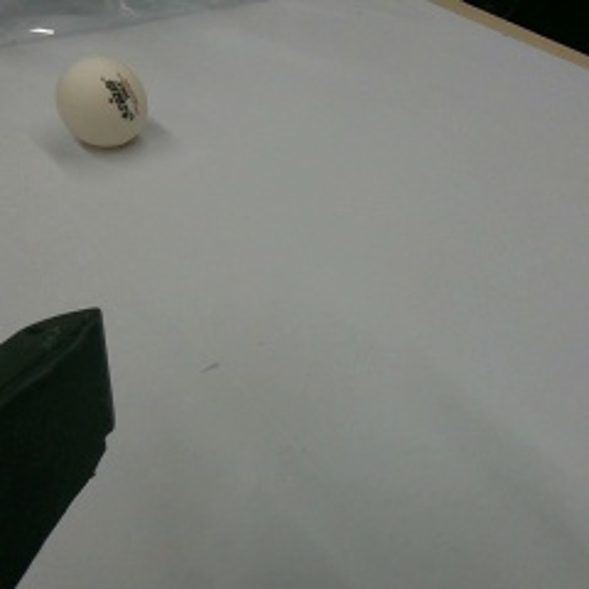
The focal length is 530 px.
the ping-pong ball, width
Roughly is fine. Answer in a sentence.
It's about 4 cm across.

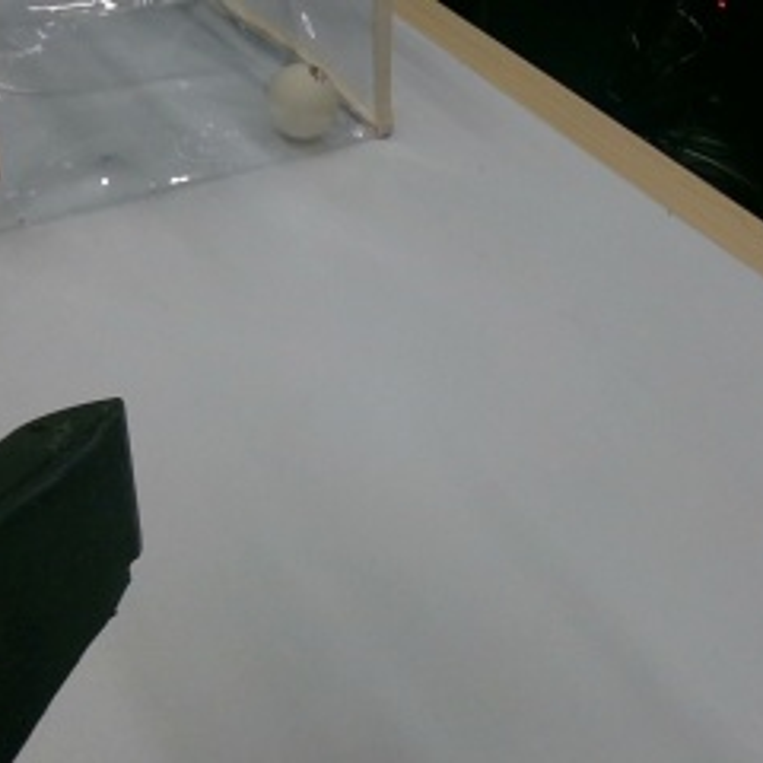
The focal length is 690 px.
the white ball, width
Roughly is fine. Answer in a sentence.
It's about 4 cm across.

